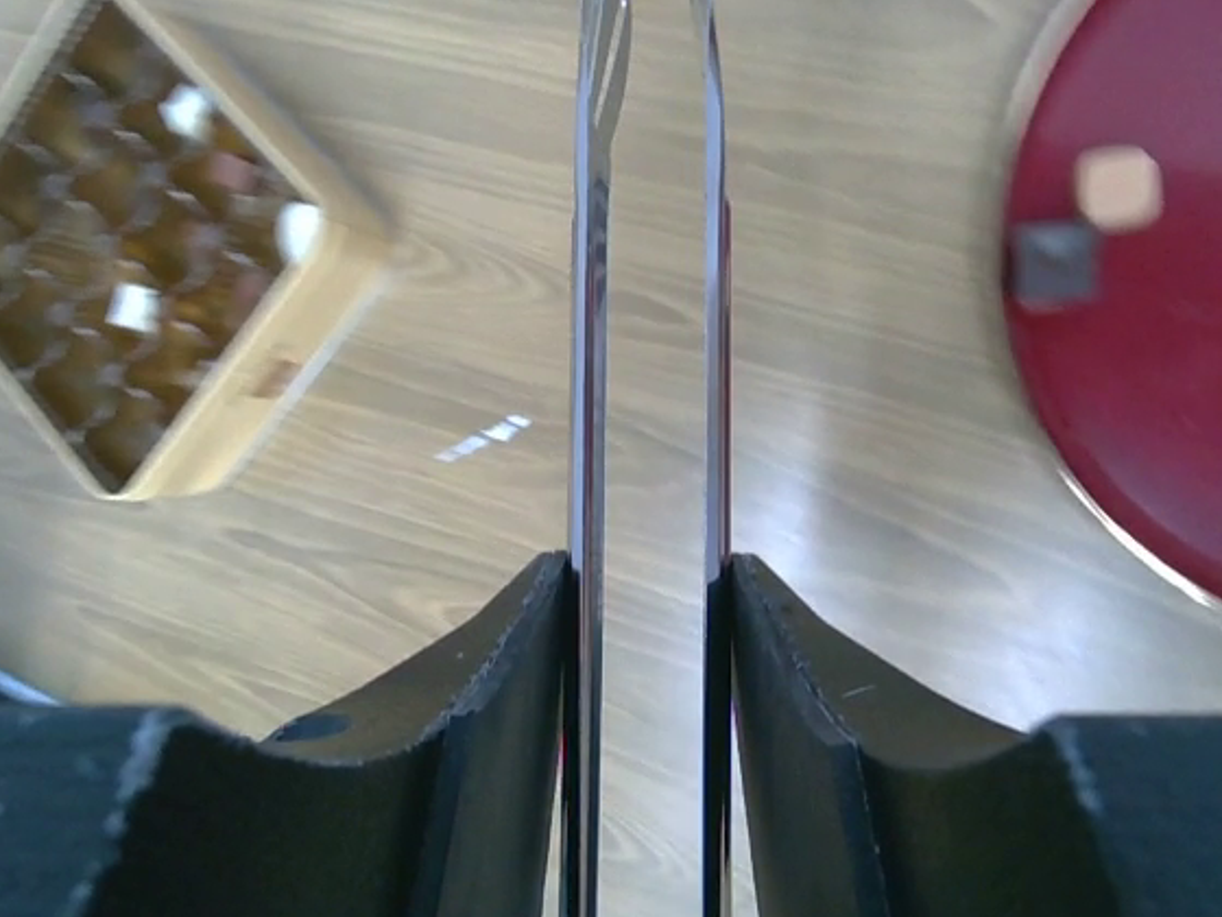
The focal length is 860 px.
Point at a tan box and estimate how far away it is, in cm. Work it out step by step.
Location: (160, 260)
Endpoints: (13, 395), (262, 96)
Size in pixels = √((262 - 13)² + (395 - 96)²) = 389 px
Actual size ≈ 18.9 cm
Distance = focal length · actual size / size in pixels = 860 · 18.9 / 389 = 41.8 cm
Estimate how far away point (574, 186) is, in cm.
38.6
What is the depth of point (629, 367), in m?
0.38
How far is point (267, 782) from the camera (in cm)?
4.2
